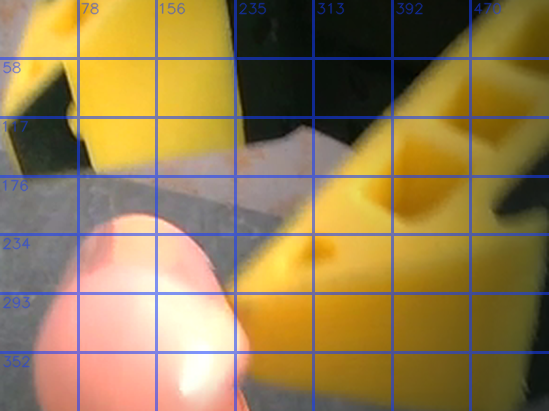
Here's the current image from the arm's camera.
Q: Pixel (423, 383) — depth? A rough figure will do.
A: About 10 centimeters
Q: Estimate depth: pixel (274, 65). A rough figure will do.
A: About 18 centimeters
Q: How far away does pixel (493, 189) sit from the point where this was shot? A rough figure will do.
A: About 9 centimeters
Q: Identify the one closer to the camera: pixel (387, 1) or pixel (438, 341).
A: Pixel (438, 341)
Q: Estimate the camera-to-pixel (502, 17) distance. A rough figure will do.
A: About 10 centimeters
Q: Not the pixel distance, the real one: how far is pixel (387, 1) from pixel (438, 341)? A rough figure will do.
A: About 9 centimeters
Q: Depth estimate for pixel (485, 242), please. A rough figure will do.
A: About 8 centimeters
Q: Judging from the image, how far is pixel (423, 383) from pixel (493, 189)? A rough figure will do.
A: About 3 centimeters
